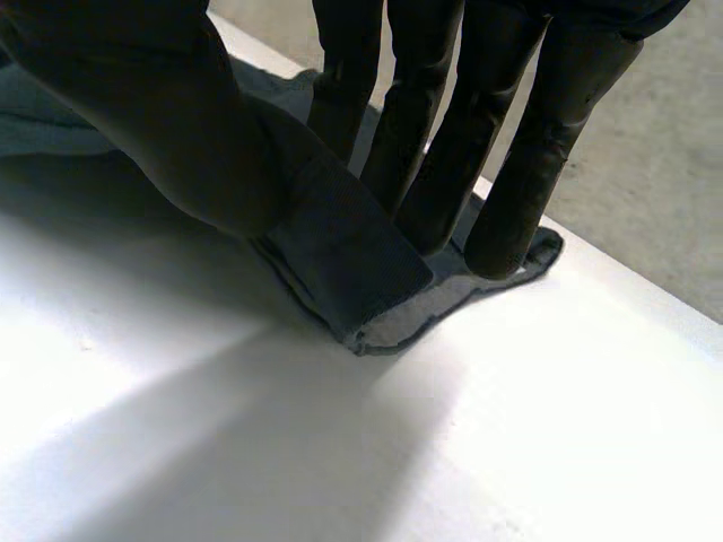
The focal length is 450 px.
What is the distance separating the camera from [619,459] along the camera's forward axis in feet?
1.017

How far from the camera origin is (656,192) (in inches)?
22.62

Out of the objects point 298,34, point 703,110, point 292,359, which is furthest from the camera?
point 298,34

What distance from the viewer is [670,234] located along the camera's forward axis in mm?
575

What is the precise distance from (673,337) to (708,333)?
9.5cm

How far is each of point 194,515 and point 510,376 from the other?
0.749ft

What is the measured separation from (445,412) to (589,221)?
1.576ft

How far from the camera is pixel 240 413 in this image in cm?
20.0

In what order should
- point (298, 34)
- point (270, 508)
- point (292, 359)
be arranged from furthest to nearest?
point (298, 34) → point (292, 359) → point (270, 508)

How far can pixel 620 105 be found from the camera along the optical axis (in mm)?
577

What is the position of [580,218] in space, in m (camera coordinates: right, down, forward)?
(0.317, -0.070, 0.631)

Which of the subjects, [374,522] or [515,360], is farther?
[515,360]

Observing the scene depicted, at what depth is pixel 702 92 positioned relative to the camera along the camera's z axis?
52.9 centimetres

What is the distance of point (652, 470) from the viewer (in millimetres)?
318

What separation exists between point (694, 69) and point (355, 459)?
613mm

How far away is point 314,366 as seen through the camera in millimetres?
237

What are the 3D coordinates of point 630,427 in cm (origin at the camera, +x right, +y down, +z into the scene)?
(21.0, 12.3, 33.9)

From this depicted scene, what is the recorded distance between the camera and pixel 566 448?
29.2 cm

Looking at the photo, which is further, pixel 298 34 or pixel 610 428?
pixel 298 34

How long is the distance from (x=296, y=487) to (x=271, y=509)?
0.53 inches

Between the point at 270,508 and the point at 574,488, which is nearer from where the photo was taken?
the point at 270,508

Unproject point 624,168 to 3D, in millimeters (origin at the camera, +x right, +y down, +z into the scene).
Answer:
(356, -132, 589)
